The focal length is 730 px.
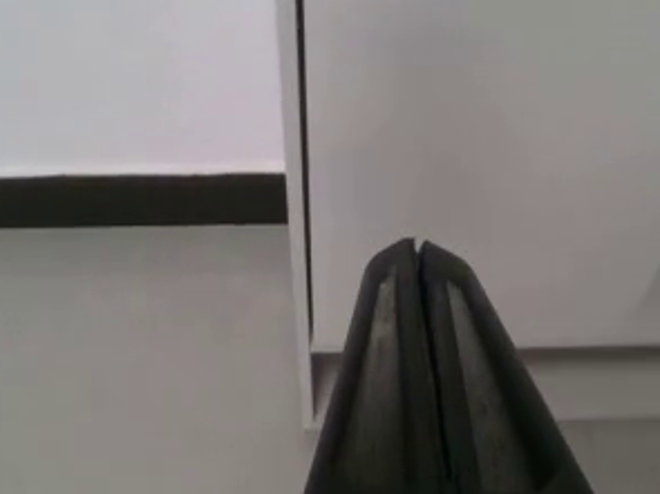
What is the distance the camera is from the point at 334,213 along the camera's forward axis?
0.416 meters

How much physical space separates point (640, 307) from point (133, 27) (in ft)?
1.504

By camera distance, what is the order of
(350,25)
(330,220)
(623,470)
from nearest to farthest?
(350,25), (330,220), (623,470)

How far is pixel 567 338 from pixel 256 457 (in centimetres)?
27.4

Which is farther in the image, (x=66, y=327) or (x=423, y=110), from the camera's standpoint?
(x=66, y=327)

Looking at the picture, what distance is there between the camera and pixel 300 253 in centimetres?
43.7

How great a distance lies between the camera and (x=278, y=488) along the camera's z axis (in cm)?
59.4

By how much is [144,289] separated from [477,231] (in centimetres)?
38.5

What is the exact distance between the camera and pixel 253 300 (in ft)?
2.307

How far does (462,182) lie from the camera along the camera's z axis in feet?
1.325

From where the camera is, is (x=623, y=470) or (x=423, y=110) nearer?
(x=423, y=110)

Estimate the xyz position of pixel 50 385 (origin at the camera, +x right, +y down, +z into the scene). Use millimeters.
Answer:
(-249, 123, 647)

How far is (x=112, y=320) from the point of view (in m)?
0.687

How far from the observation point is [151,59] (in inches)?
24.77

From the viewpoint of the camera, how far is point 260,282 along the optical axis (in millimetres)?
716

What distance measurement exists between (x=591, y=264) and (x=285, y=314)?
12.60 inches

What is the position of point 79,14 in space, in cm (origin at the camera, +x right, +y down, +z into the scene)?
(-20.0, -18.4, 59.9)

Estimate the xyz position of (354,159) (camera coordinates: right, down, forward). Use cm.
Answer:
(1.2, -4.6, 38.8)

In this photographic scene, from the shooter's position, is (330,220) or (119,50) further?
(119,50)

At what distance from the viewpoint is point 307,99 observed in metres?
0.356

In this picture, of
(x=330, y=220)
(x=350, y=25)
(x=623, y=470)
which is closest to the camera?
(x=350, y=25)

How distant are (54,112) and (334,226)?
359 millimetres

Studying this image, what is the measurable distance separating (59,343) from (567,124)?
49.7 cm
